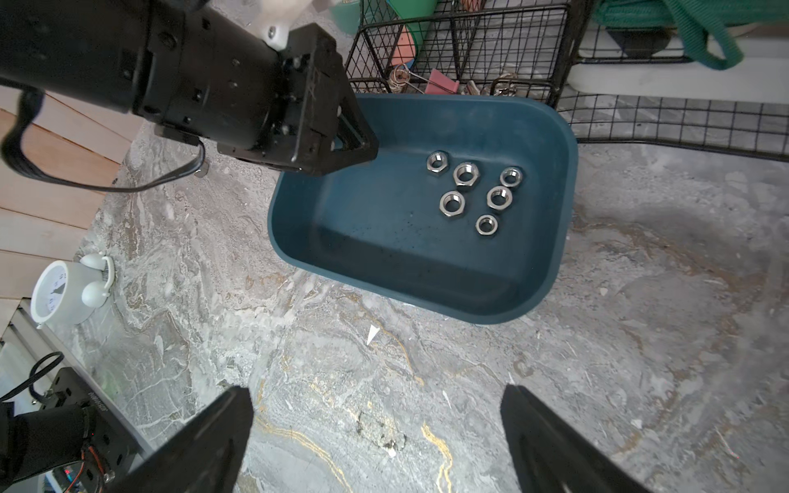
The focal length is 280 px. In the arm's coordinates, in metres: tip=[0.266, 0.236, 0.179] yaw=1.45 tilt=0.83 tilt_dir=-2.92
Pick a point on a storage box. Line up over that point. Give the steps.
Storage box: at (551, 264)
Spot straight below the gripper: (444, 362)
Gap right in the image ≈ 0.080 m
Gap up in the image ≈ 0.062 m
Image right, in the arm's axes = (cos(yaw), sin(yaw)) = (cos(1.45), sin(1.45)) = (0.121, 0.993)
Image up, in the arm's axes = (-sin(yaw), cos(yaw)) = (-0.993, 0.121)
Move = gap right × image right + gap up × image up = 0.080 × (0.121, 0.993) + 0.062 × (-0.993, 0.121) = (-0.052, 0.087) m
New position = tip + move = (0.266, 0.236) + (-0.052, 0.087) = (0.214, 0.323) m
Length of the move = √((-0.052)² + 0.087²) = 0.101 m
Lined up to begin with (within 0.02 m)? 0.101 ≥ 0.02, so no
